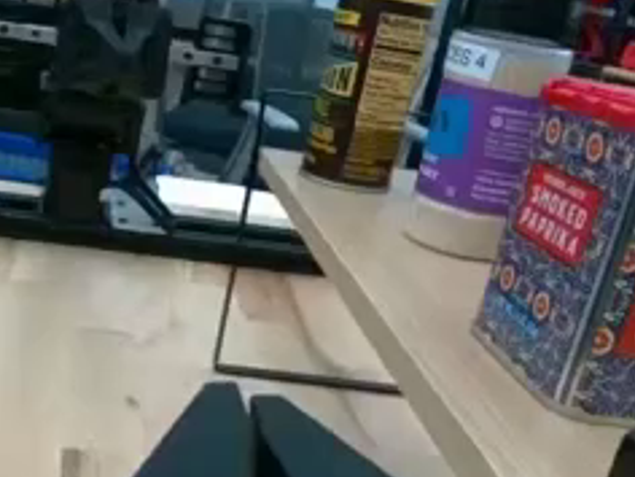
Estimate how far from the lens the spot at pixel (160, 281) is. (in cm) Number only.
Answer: 69.2
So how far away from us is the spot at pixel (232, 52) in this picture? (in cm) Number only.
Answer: 63.3
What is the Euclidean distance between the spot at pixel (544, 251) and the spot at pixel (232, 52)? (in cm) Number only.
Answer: 42.1
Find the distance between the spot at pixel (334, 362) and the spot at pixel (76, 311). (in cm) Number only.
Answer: 18.6
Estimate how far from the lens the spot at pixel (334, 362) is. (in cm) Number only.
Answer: 61.6
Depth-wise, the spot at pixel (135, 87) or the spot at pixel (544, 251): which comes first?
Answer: spot at pixel (544, 251)
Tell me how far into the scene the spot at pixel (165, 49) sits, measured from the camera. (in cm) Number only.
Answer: 57.1
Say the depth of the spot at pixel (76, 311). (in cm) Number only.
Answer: 60.3
